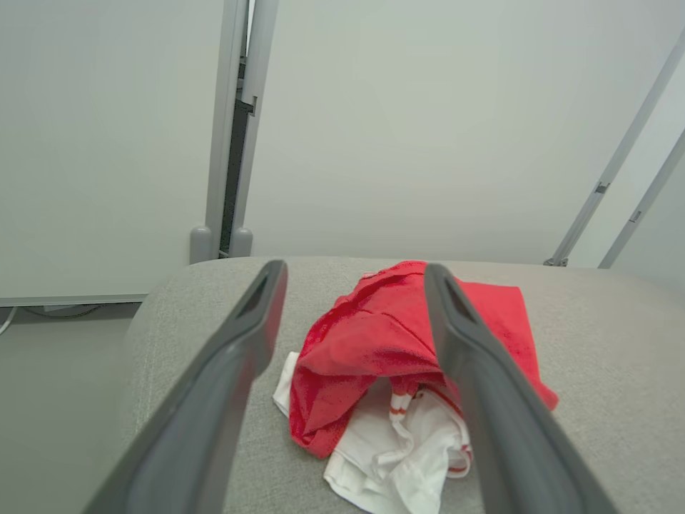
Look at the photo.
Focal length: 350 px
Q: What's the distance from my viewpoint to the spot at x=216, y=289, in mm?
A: 372 mm
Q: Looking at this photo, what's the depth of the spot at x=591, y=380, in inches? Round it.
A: 14 in
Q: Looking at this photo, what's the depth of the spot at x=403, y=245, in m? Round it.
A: 0.93 m
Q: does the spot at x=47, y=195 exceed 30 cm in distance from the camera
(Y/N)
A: Y
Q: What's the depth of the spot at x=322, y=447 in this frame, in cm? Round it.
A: 22 cm
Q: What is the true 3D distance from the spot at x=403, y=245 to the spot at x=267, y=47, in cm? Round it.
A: 55 cm
